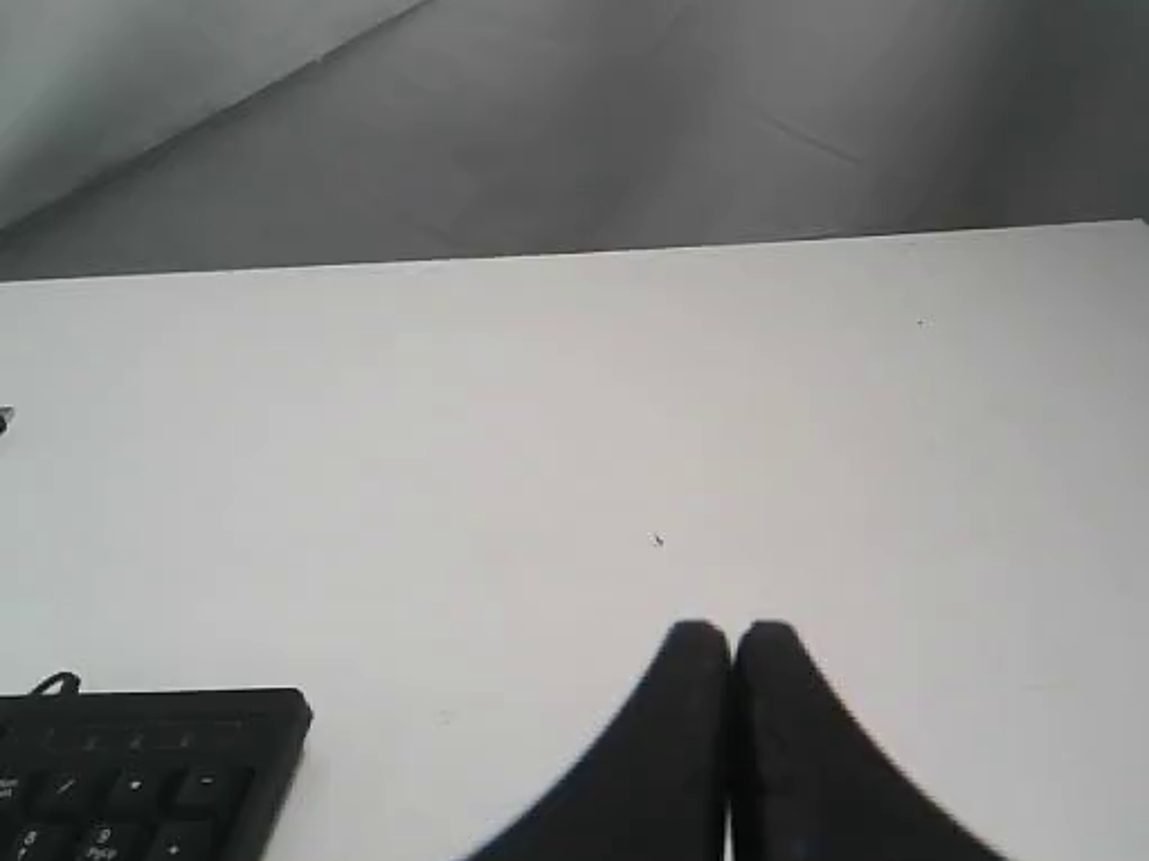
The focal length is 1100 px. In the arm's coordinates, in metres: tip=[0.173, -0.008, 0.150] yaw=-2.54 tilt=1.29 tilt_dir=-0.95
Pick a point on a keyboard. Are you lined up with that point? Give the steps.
Keyboard: at (142, 799)
Going straight down, the gripper lands: below the picture
Gap right in the picture ~ -0.156 m
Gap up in the picture ~ 0.106 m
Picture right, in the arm's axes = (cos(yaw), sin(yaw)) = (cos(-2.54), sin(-2.54)) = (-0.824, -0.566)
Picture up, in the arm's axes = (-sin(yaw), cos(yaw)) = (0.566, -0.824)
Move = gap right * picture right + gap up * picture up = -0.156 * (-0.824, -0.566) + 0.106 * (0.566, -0.824) = (0.189, 0.001) m
Target = tip + move = (0.173, -0.008) + (0.189, 0.001) = (0.362, -0.007) m
Distance to move = sqrt(0.189**2 + 0.001**2) = 0.189 m
Lined up (within 0.02 m)? 0.189 >= 0.02, so no
